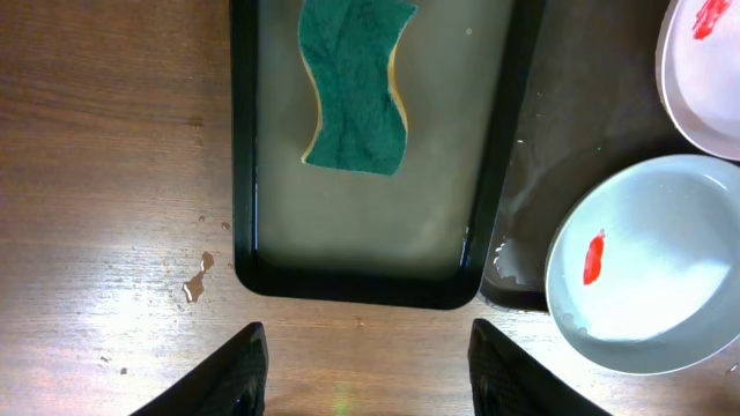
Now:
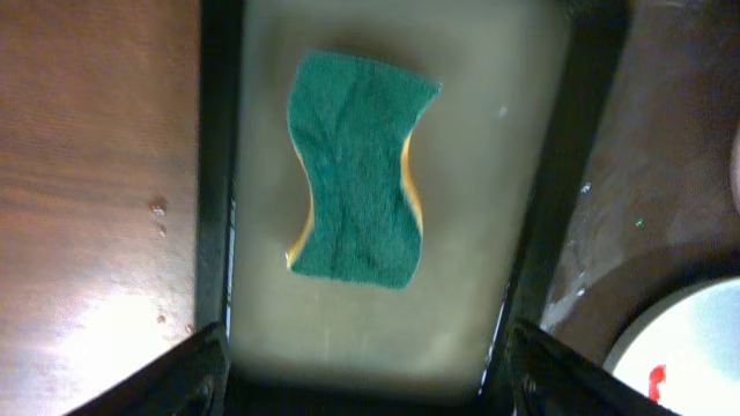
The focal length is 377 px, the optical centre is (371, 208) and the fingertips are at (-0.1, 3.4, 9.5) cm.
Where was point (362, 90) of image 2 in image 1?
[355, 12]
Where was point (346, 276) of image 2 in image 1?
[348, 166]
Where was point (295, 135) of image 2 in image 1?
[305, 52]
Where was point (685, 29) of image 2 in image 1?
out of view
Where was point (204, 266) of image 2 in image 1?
[237, 158]
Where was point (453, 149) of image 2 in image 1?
[430, 64]
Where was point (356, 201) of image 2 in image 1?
[354, 105]
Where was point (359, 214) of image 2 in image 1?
[356, 115]
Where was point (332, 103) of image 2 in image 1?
[332, 24]
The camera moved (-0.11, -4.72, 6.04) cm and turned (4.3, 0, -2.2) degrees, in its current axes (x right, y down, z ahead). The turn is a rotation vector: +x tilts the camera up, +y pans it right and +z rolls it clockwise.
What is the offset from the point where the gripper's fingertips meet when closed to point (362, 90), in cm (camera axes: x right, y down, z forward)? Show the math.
Match in image 1: (355, 12)
Lens distortion: small
Corrected for the turn = (355, 12) rotated by (-4.3, 0, 2.2) degrees = (362, 46)
Shift in y = 46 − 90 = -44 px
Pixels from centre = 46 − 208 = -162 px
Depth = (focal length × move down − pixels from centre × move ahead) ÷ shift = (377 × (-4.72) − (-162) × 6.04) ÷ (-44) = (-1779.44 − (-978.48)) ÷ (-44) = -800.96 ÷ (-44) = 18.2 cm
Right of the camera = (x − centre x) × depth ÷ focal length = (362 − 371) × 18.2 ÷ 377 = -0.4 cm
Down from the camera = (y − centre y) × depth ÷ focal length = (90 − 208) × 18.2 ÷ 377 = -5.7 cm
Offset = (right, down, depth) − fingertips = (-0.4, -5.7, 18.2) − (-0.1, 3.4, 9.5) = (-0.3, -9.1, 8.7) cm
If I closed now, would that point be between the fingertips? no
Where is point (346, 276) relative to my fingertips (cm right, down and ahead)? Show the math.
Match in image 1: (348, 166)
Lens distortion: small
Corrected for the turn = (348, 166) rotated by (-4.3, 0, 2.2) degrees = (349, 194)
Shift in y = 194 − 276 = -82 px
Pixels from centre = 194 − 208 = -14 px
Depth = (focal length × move down − pixels from centre × move ahead) ÷ shift = (377 × (-4.72) − (-14) × 6.04) ÷ (-82) = (-1779.44 − (-84.56)) ÷ (-82) = -1694.88 ÷ (-82) = 20.7 cm
Right of the camera = (x − centre x) × depth ÷ focal length = (346 − 371) × 20.7 ÷ 377 = -1.4 cm
Down from the camera = (y − centre y) × depth ÷ focal length = (276 − 208) × 20.7 ÷ 377 = 3.7 cm
Offset = (right, down, depth) − fingertips = (-1.4, 3.7, 20.7) − (-0.1, 3.4, 9.5) = (-1.3, 0.3, 11.2) cm
If I closed now, would that point be between the fingertips? no
